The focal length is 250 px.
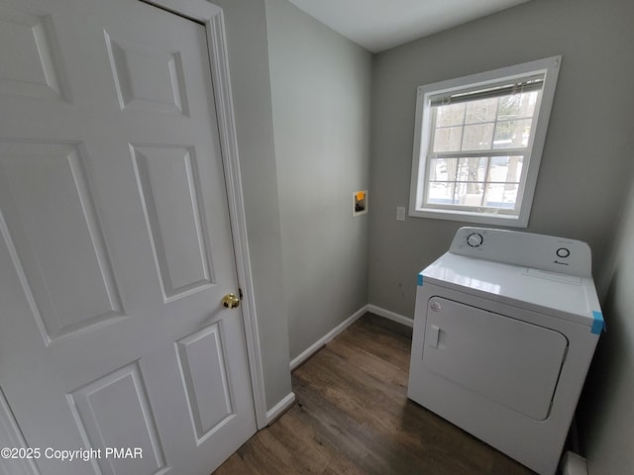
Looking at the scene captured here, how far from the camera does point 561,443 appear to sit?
1.15 m

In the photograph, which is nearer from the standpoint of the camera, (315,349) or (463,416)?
(463,416)

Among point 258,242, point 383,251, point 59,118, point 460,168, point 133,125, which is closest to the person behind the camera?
point 59,118

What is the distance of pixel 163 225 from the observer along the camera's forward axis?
0.93 meters

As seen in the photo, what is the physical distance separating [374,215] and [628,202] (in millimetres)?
1551

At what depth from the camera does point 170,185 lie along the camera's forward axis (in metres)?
0.93

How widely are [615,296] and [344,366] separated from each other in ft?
5.34

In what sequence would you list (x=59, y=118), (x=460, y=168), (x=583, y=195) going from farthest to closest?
(x=460, y=168) > (x=583, y=195) > (x=59, y=118)

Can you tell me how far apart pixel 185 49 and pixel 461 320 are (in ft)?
5.58

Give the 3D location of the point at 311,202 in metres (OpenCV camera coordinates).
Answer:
(-0.04, -0.26, 1.84)

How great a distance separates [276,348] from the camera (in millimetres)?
1474

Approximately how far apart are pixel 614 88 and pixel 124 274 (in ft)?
8.15

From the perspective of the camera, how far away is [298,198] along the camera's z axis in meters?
1.75

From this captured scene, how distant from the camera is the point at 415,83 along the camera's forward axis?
195 cm

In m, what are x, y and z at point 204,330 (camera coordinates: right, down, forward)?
(-0.51, 0.42, 1.12)

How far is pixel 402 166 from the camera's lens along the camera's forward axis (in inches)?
85.0

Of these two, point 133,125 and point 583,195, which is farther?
point 583,195

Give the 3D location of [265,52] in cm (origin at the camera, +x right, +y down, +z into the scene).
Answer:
(-23, -84, 113)

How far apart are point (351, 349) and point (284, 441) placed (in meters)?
0.89

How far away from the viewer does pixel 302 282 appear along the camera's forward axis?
6.26 feet

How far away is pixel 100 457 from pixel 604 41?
296 cm

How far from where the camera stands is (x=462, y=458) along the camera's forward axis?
51.8 inches

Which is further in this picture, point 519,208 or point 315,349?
point 315,349
